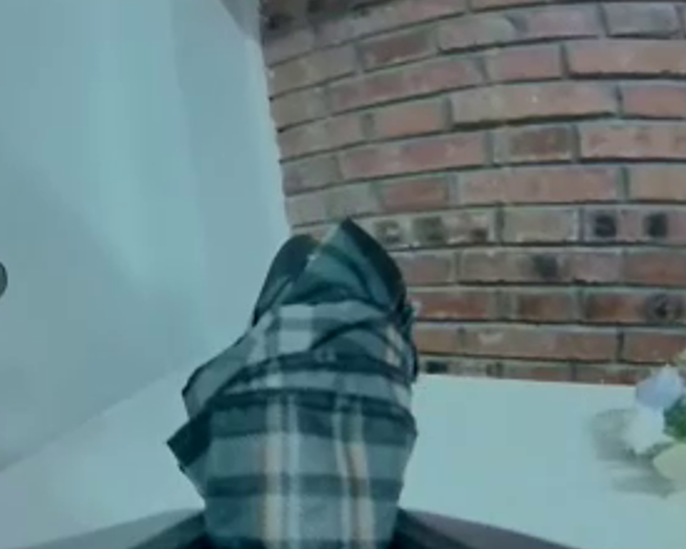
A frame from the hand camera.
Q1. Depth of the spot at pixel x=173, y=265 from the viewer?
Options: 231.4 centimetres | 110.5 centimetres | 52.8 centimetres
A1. 52.8 centimetres

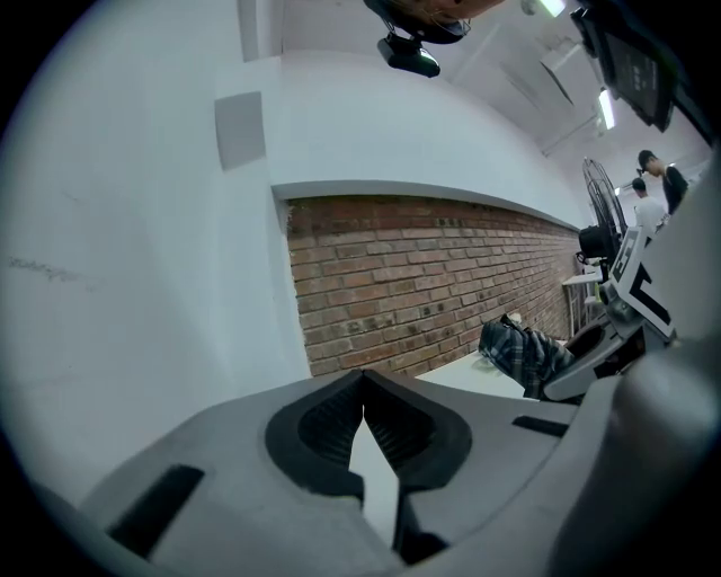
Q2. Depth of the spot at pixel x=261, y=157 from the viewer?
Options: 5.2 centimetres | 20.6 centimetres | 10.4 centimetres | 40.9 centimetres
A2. 40.9 centimetres

